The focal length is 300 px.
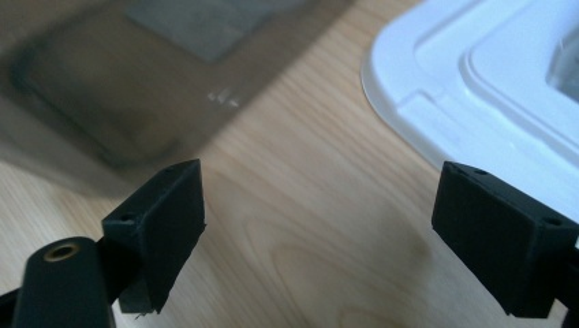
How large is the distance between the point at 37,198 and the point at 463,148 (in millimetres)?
168

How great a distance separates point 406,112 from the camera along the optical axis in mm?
121

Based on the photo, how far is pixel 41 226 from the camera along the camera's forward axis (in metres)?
0.110

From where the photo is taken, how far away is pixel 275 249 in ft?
0.345

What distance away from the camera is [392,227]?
0.355 feet

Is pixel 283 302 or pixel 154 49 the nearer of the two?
pixel 283 302

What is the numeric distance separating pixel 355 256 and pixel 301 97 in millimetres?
73

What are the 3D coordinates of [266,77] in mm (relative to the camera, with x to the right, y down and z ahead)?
(-10, -42, 143)

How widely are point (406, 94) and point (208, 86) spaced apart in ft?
0.294

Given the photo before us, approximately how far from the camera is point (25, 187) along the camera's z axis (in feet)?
0.386

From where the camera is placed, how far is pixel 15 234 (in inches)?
4.29

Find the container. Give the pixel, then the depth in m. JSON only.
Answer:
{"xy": [123, 88], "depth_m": 0.142}

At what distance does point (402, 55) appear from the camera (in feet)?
0.436

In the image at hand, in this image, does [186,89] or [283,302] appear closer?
[283,302]

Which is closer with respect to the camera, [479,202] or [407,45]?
[479,202]

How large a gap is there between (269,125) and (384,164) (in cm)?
5.1

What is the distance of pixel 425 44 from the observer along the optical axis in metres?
0.142

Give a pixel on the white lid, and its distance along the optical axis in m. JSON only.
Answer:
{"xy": [478, 82], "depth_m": 0.127}

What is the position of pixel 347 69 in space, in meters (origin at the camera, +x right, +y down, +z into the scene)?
(0.029, -0.047, 0.145)
